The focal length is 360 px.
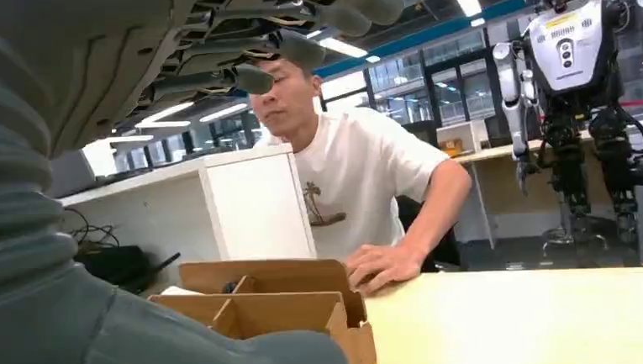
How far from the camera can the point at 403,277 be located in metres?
0.551

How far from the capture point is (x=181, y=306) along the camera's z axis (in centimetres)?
31.1

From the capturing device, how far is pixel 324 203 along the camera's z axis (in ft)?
2.657

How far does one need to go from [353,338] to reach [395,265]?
334 millimetres

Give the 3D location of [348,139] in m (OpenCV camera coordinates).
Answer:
(0.058, -0.090, 0.789)

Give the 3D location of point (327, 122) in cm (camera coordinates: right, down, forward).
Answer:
(1.3, -13.2, 80.9)

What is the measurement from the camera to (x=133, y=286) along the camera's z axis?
2.377ft

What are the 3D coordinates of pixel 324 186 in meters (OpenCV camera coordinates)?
(0.007, 0.010, 0.804)

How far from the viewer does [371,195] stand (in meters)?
0.791

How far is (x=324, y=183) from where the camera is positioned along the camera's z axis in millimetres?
803

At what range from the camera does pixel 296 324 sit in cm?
25.8

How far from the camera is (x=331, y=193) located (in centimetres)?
80.1

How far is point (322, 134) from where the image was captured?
0.804m
